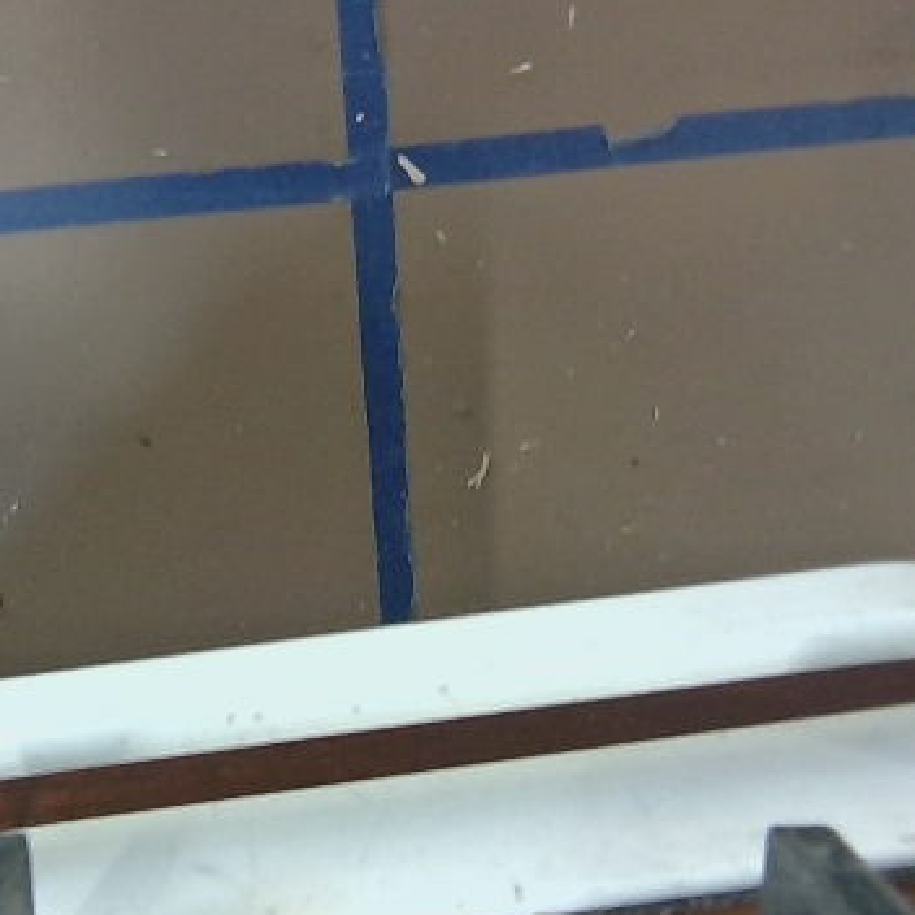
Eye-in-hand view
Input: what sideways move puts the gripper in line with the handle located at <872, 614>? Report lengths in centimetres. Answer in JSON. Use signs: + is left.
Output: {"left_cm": -7.2}
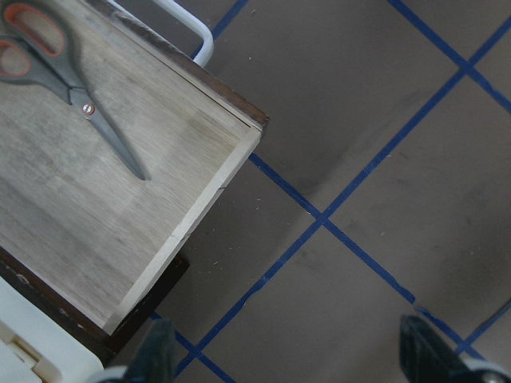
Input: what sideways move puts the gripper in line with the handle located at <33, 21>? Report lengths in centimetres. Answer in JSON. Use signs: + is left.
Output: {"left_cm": 21.9}
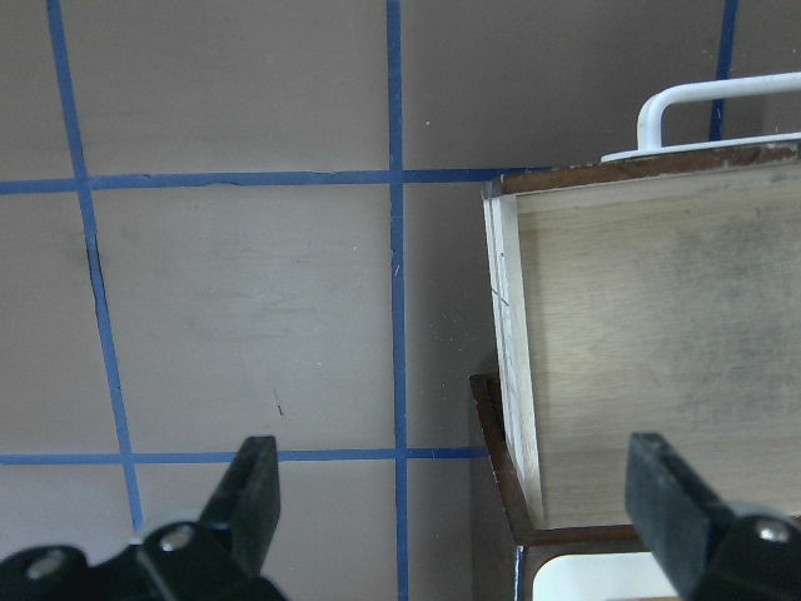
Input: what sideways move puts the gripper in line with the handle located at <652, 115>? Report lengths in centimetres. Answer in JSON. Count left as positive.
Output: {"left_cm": -10.8}
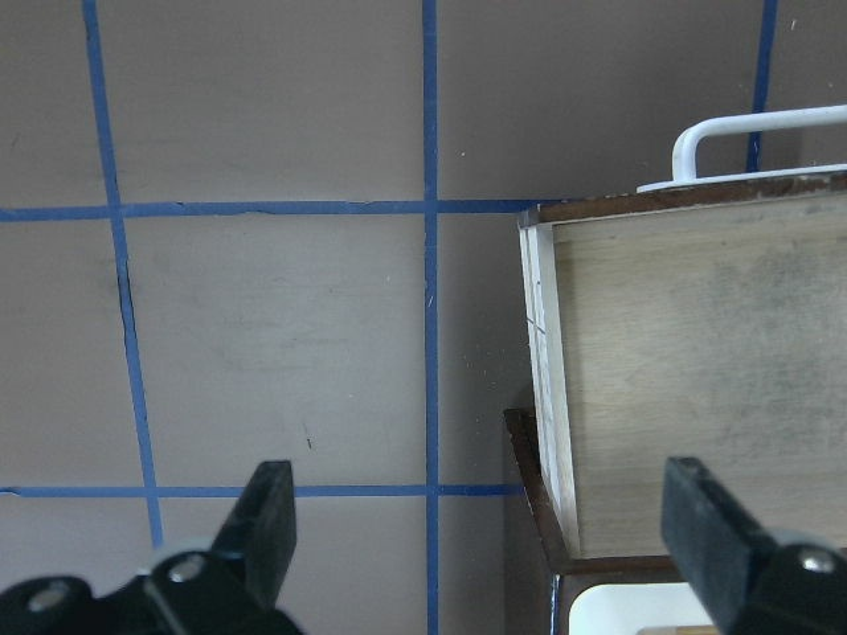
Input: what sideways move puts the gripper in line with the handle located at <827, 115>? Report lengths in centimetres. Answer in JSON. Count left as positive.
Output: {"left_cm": -18.7}
